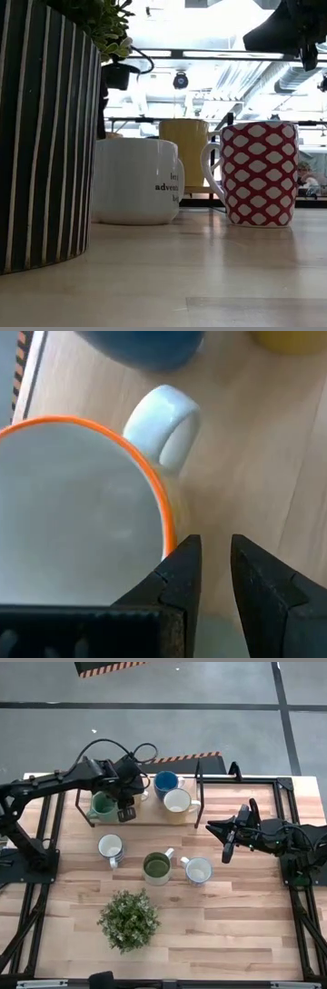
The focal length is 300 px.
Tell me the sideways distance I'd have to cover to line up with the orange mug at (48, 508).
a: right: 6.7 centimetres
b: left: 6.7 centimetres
b: left: 6.7 centimetres
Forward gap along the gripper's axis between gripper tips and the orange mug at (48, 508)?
1.2 centimetres
